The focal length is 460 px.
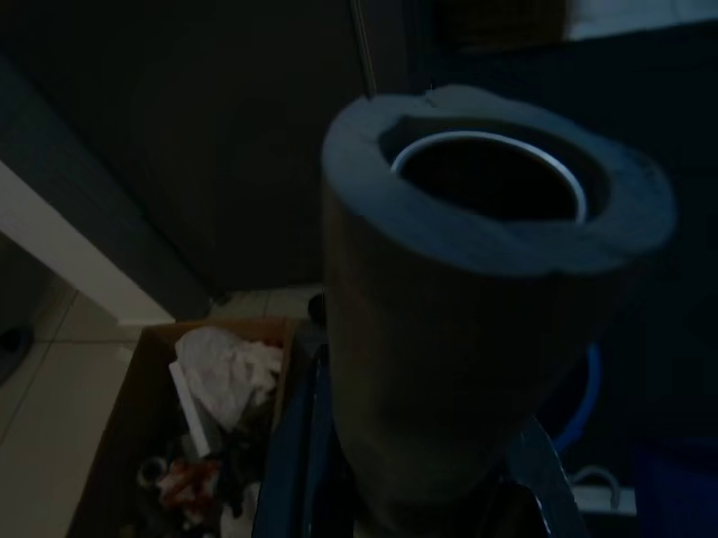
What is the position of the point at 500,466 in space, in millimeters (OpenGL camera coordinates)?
(20, -29, -66)

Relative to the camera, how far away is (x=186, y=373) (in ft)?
2.722

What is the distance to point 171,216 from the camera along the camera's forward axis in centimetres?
86.2

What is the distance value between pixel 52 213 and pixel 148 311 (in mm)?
307

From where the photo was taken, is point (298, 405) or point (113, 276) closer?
point (298, 405)

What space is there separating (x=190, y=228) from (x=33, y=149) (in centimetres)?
29.0

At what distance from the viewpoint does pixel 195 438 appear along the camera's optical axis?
2.626 ft

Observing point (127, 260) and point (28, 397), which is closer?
point (127, 260)

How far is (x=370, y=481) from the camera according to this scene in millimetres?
66

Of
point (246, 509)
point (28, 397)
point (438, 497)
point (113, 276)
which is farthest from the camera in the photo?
point (28, 397)

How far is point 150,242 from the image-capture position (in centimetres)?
88.7

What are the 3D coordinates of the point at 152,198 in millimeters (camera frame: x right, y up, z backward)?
(-377, 124, -824)

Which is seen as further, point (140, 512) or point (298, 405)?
point (140, 512)

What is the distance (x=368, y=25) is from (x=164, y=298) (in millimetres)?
667

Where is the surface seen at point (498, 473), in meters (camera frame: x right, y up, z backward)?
(0.020, -0.030, -0.066)

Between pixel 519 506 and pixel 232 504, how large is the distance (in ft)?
2.381

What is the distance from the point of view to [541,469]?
6.8 centimetres

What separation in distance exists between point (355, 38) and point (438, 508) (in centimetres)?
58.0

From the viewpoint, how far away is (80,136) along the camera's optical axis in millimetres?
712

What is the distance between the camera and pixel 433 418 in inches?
2.16

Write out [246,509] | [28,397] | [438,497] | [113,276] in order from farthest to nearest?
[28,397]
[113,276]
[246,509]
[438,497]

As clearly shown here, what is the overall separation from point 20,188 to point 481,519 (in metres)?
0.777

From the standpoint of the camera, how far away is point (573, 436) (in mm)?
501
